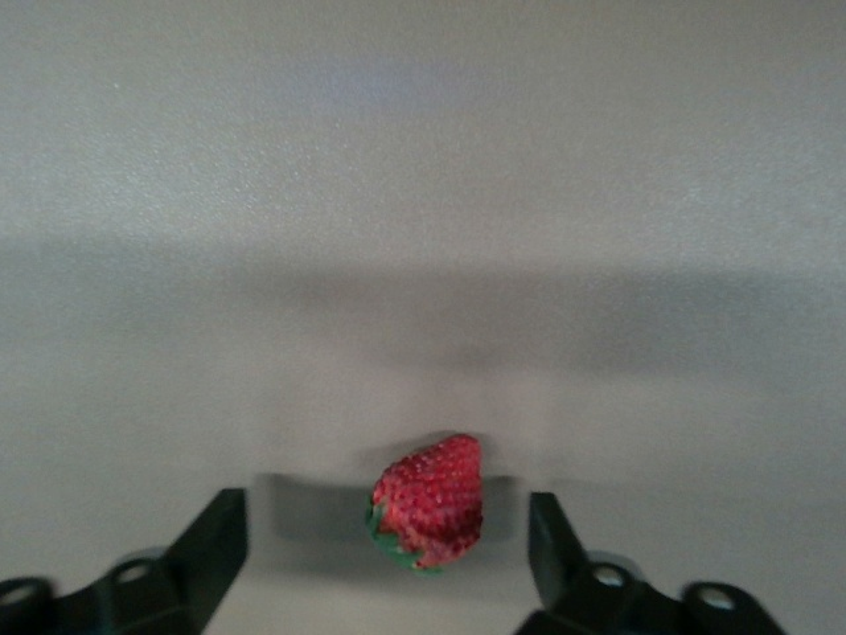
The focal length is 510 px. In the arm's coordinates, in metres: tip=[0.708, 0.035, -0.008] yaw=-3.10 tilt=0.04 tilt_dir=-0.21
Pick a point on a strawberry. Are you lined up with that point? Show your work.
Strawberry: at (427, 502)
Where the gripper would land: (392, 505)
Offset right in the picture ~ 0.012 m
Offset up in the picture ~ 0.017 m
Picture right, in the arm's axes = (cos(yaw), sin(yaw)) = (cos(-3.10), sin(-3.10)) = (-0.999, -0.042)
Picture up, in the arm's axes = (-sin(yaw), cos(yaw)) = (0.042, -0.999)
Move = offset right * picture right + offset up * picture up = 0.012 * (-0.999, -0.042) + 0.017 * (0.042, -0.999) = (-0.011, -0.017) m
New position = tip + move = (0.708, 0.035) + (-0.011, -0.017) = (0.697, 0.018) m
Length of the move = sqrt((-0.011)**2 + (-0.017)**2) = 0.02025 m
Lined up (within 0.02 m)? 0.02025 >= 0.02, so no
